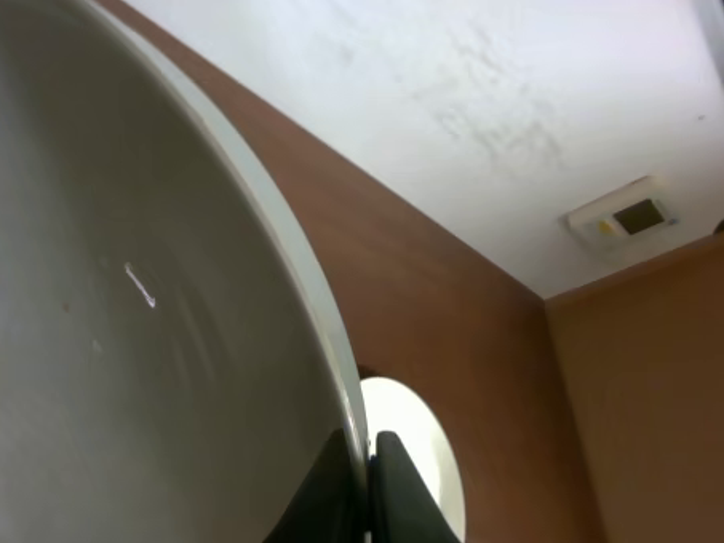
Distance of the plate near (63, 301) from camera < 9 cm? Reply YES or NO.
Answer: NO
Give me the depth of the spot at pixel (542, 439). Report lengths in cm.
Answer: 72.5 cm
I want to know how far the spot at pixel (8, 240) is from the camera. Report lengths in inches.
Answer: 5.3 in
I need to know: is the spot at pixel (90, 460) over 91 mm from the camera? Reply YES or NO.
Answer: YES
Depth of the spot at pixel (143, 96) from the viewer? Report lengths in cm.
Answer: 10.7 cm
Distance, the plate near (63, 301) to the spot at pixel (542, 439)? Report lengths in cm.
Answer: 71.3 cm
